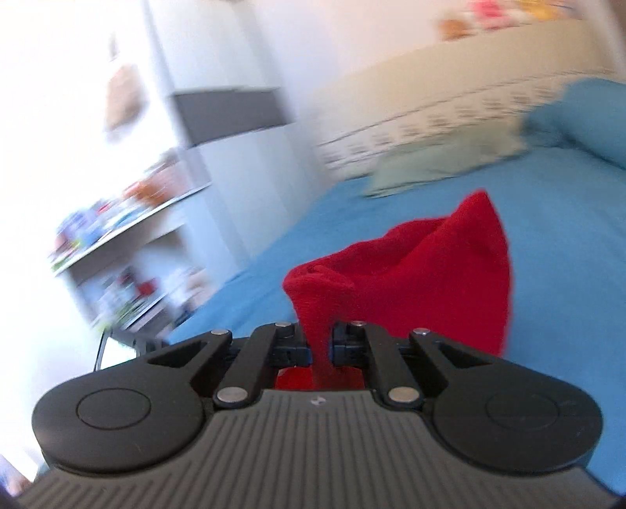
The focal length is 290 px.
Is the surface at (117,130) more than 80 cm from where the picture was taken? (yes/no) Yes
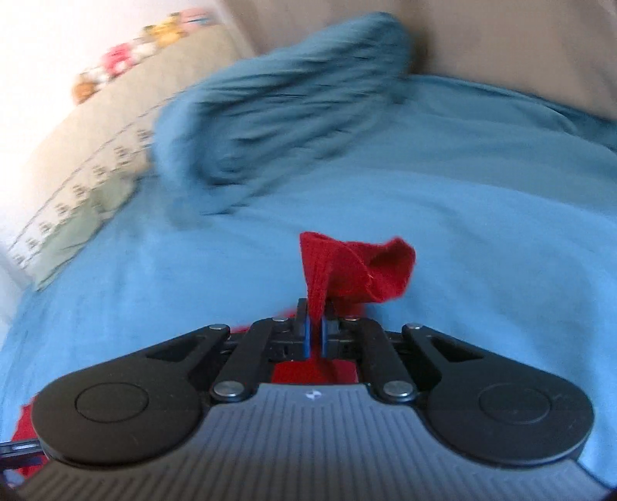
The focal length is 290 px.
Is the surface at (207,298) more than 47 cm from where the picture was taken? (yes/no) No
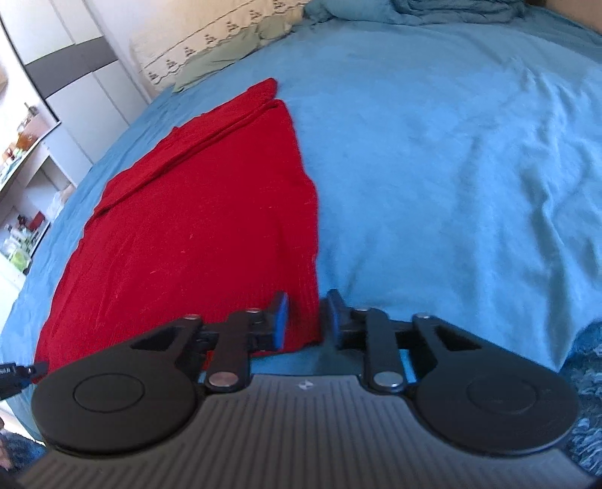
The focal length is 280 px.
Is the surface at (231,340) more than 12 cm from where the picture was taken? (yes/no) No
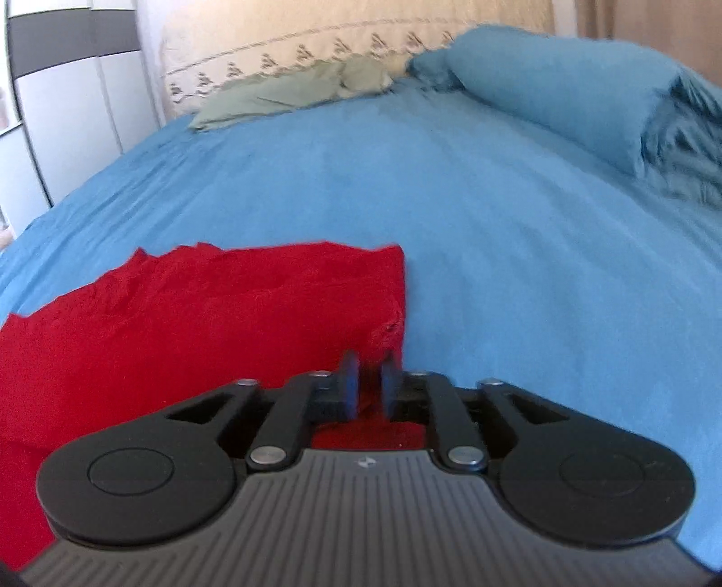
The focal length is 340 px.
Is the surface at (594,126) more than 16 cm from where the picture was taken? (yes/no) Yes
